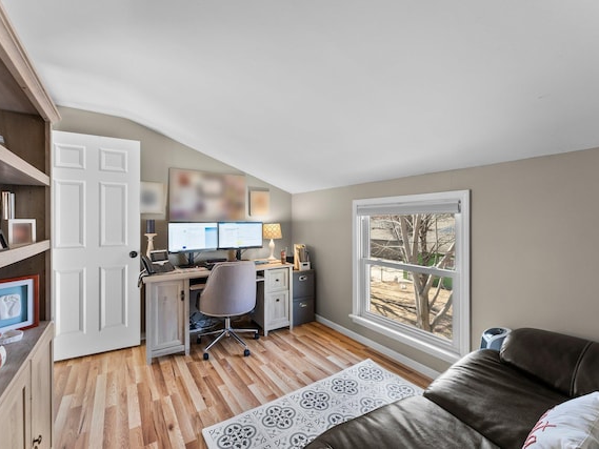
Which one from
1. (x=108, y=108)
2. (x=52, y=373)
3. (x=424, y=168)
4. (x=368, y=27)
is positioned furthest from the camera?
(x=108, y=108)

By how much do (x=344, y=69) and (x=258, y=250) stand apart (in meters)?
2.69

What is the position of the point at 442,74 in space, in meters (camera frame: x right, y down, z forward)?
(0.69, -0.73, 1.37)

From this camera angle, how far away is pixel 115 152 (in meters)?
2.81

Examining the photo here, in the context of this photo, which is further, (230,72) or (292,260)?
(292,260)

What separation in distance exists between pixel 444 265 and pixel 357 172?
3.70 feet

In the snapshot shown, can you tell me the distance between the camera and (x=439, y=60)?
1.29 m

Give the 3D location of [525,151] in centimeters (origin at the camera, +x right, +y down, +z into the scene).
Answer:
(140, -45, 175)

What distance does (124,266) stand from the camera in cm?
285

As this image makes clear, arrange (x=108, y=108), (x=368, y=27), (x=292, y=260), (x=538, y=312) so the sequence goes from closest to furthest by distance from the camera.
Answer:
(x=368, y=27) → (x=538, y=312) → (x=108, y=108) → (x=292, y=260)

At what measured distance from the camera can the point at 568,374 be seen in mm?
1398

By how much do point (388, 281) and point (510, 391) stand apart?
1.53 m

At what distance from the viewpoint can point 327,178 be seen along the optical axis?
308 cm

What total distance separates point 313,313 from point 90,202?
274 centimetres

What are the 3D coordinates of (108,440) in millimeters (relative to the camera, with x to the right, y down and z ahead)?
(-1129, 1278, 1665)

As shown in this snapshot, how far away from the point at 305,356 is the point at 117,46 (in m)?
2.76

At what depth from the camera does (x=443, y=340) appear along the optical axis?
237 cm

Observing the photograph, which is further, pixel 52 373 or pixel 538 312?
pixel 538 312

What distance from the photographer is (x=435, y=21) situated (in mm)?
1125

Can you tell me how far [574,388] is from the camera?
1347mm

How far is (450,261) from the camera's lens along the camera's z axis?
7.70ft

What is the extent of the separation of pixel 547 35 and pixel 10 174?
216 cm

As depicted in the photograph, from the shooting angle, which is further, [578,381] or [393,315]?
[393,315]
